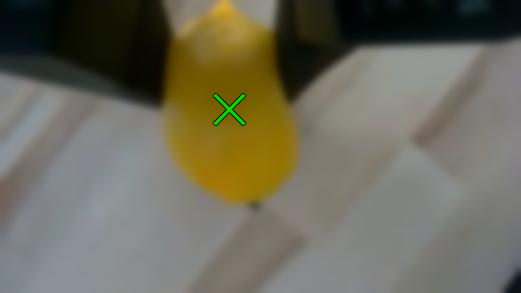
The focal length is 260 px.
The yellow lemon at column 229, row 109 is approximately 4.0 cm in width.
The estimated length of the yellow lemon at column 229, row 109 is 6.2 cm.
